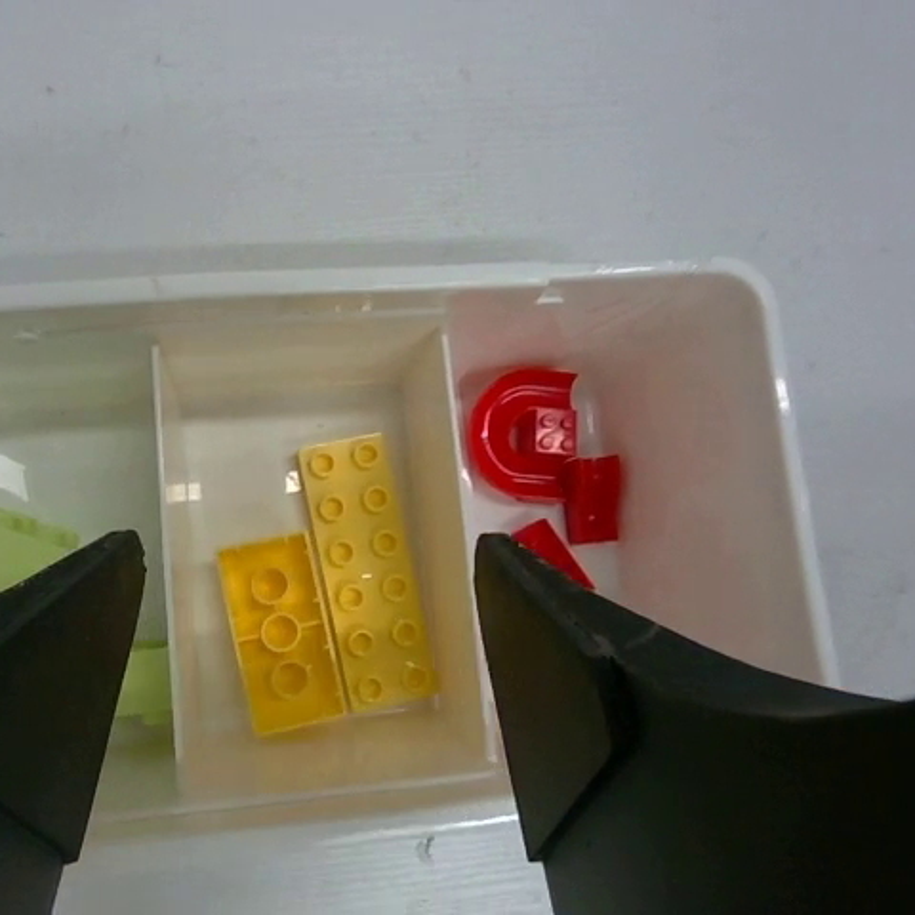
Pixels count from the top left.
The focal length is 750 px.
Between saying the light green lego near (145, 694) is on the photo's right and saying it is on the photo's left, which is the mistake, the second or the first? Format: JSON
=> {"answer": "the first"}
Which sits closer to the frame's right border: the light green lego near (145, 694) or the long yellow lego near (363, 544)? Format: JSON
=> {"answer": "the long yellow lego"}
